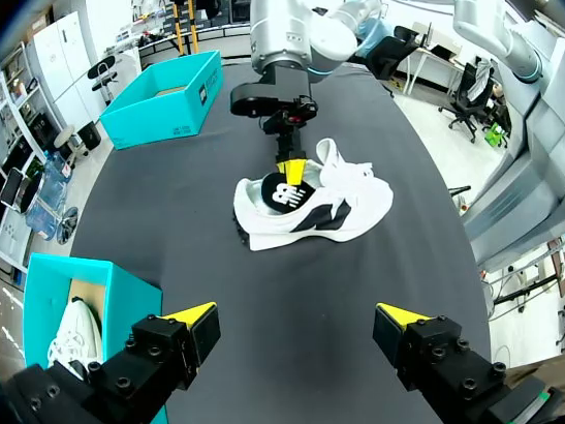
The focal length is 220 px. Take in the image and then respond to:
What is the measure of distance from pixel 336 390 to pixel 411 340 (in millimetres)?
291

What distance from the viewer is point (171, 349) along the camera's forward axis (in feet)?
0.188

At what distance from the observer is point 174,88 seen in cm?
71.2

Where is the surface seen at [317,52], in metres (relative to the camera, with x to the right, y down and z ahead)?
(0.054, -0.275, 0.297)

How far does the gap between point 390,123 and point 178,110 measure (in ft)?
2.018

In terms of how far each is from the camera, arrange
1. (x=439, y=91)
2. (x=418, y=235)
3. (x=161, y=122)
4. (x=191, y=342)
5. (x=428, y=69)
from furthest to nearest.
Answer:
(x=439, y=91)
(x=428, y=69)
(x=161, y=122)
(x=418, y=235)
(x=191, y=342)

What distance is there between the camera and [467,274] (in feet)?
1.092

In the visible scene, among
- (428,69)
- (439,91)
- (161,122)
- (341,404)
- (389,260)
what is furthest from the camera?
(439,91)

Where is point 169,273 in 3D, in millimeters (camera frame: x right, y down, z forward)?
(-200, 104, 337)

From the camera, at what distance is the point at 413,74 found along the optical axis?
2.540 metres

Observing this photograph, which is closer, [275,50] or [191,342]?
[191,342]

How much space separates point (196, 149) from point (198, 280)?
0.325 meters

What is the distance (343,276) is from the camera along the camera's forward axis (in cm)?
34.2

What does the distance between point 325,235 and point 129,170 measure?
519mm

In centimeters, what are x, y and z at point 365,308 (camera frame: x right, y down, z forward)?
(13.3, 15.7, 31.2)

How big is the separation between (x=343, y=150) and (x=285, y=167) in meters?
0.257

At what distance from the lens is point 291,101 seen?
10.71 inches

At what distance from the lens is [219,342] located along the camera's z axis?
28.2 centimetres

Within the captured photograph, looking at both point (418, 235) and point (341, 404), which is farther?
point (418, 235)

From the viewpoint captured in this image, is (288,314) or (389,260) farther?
(389,260)

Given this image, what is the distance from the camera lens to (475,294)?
30.7cm

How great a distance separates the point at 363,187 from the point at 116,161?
65.4 centimetres

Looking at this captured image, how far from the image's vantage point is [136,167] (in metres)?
0.477
